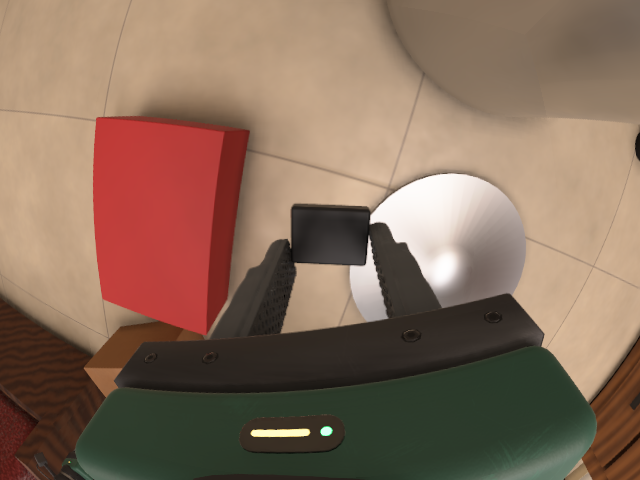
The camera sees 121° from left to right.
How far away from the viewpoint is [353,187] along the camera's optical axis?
52.5 centimetres

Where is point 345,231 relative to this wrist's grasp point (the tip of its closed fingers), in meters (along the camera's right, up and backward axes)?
(0.007, 0.010, 0.015)

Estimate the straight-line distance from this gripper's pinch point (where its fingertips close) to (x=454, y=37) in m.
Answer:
0.294

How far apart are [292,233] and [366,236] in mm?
42

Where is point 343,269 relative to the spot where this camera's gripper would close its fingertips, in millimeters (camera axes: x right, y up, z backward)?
(38, -51, -397)

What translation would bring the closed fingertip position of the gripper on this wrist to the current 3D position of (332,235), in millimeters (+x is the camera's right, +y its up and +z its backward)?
(0, 8, 14)

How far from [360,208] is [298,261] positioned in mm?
48

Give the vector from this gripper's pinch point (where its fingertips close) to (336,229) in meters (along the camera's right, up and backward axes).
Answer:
(0.002, 0.011, 0.015)

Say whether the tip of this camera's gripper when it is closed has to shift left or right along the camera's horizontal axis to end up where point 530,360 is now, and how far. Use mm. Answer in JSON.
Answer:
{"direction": "right", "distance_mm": 34}

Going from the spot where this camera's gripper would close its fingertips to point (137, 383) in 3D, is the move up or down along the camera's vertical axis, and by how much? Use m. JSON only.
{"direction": "down", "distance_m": 0.032}

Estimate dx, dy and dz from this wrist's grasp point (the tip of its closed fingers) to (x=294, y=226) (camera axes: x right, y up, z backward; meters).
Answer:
(-0.021, 0.013, 0.015)

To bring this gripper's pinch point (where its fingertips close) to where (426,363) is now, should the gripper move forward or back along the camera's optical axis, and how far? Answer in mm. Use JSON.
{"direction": "back", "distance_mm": 130}

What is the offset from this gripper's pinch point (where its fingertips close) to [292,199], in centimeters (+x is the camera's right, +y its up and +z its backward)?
(-5.6, 7.8, -35.3)

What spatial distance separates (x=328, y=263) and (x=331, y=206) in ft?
0.111

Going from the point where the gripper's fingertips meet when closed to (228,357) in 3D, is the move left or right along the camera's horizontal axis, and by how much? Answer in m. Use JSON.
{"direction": "left", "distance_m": 0.030}

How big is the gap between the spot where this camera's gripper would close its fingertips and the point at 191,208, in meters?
0.307

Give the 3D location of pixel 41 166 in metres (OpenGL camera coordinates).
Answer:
(-0.716, 0.189, -0.531)

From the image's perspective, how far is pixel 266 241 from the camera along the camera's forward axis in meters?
0.570

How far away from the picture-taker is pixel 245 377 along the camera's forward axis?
63 mm

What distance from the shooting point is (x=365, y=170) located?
51.3 cm
